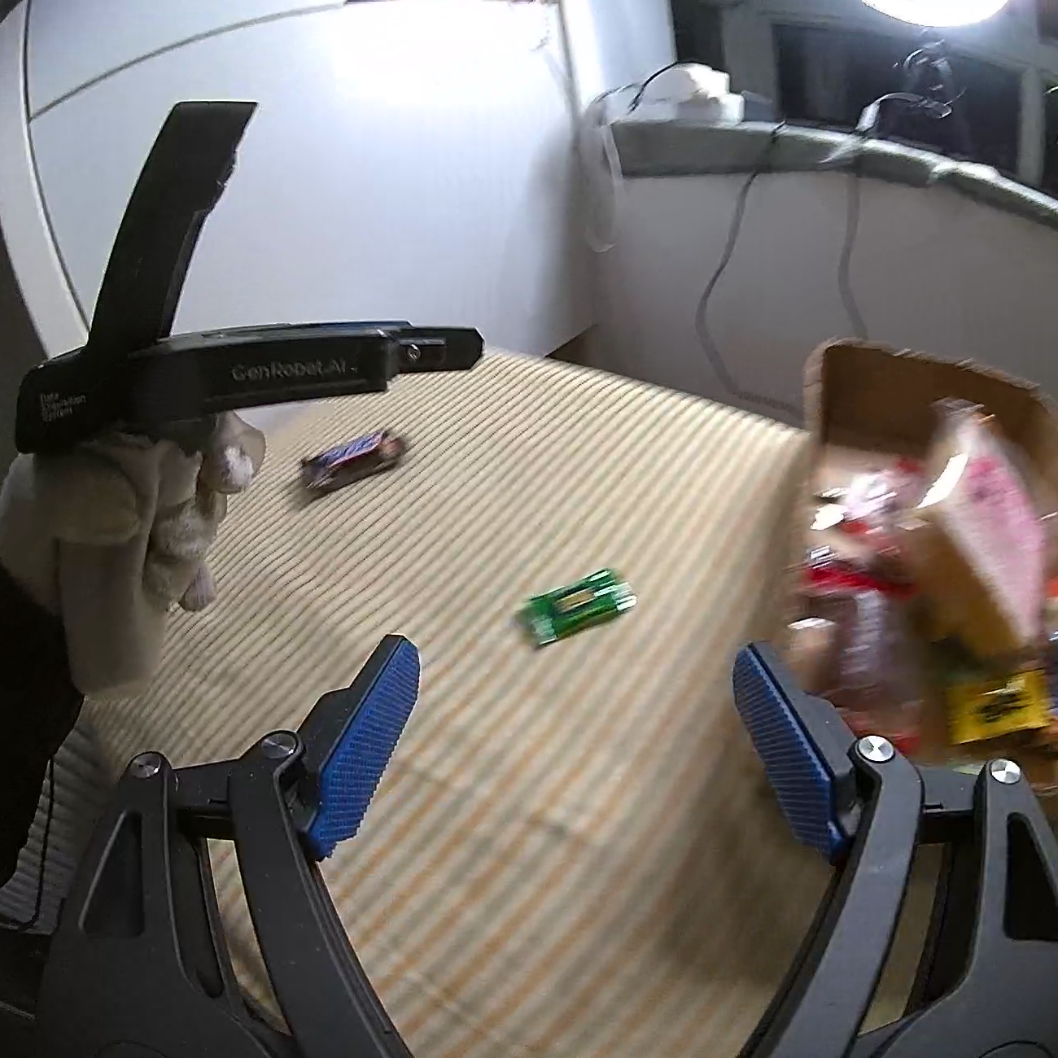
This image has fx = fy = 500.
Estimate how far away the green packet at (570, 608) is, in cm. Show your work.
Actual size ≈ 5.3 cm
Edge pixels: (524, 627), (630, 586)
Size in pixels = √((630 − 524)² + (627 − 586)²) = 114 px
Depth = focal length × actual size ÷ size in pixels = 500 × 5.3 ÷ 114 = 23.2 cm
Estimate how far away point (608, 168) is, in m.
0.549
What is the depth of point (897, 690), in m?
0.142
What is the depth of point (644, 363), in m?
0.714
